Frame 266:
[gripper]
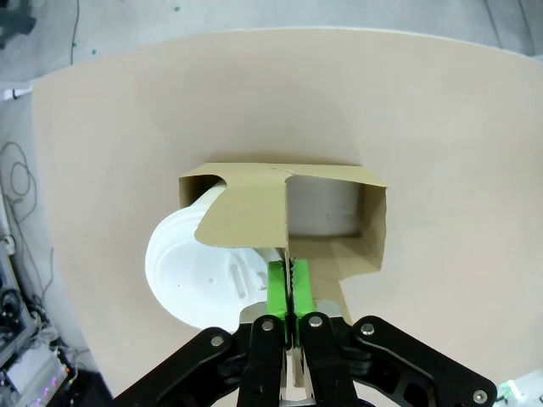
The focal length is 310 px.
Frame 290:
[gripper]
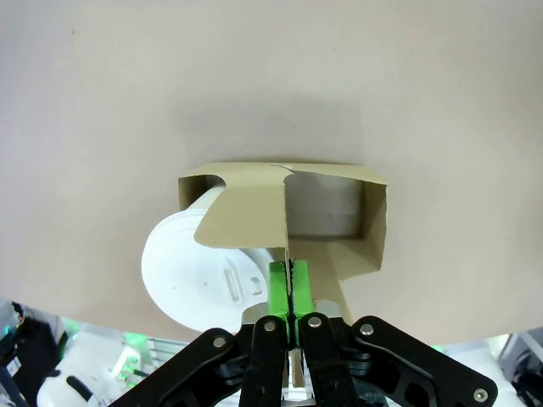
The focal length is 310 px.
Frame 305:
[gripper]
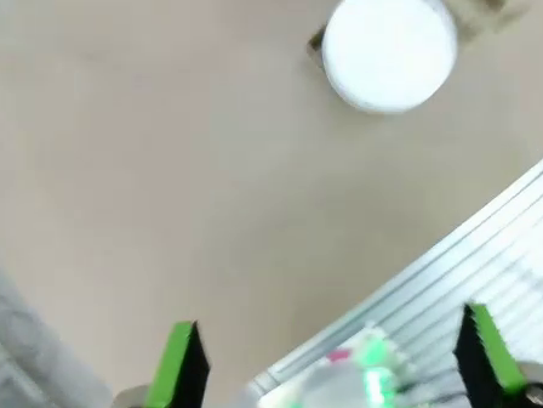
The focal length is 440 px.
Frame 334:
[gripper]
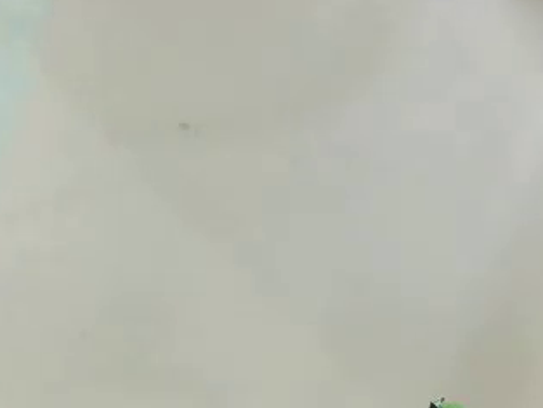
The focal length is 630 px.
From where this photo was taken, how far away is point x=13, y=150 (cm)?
52.0 centimeters.
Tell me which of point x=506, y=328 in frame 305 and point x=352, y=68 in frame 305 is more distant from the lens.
Point x=506, y=328 in frame 305.
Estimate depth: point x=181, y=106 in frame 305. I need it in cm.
48.1 centimeters.
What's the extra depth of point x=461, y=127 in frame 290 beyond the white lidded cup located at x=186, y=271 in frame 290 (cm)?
11.2 centimeters.
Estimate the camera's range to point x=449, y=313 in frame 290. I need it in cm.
37.3 centimeters.
